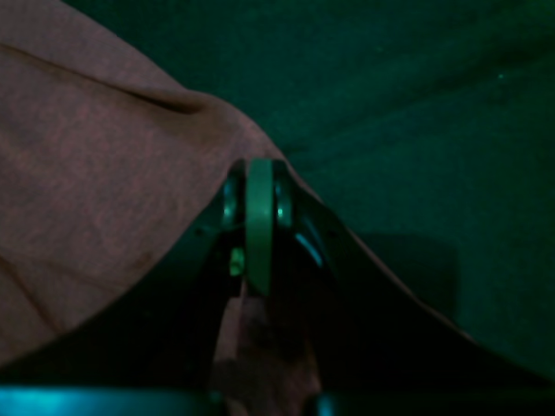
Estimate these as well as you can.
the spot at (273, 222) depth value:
92mm
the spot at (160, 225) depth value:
138mm
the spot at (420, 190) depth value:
125mm
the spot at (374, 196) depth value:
127mm
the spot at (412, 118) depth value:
126mm
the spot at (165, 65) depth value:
138mm
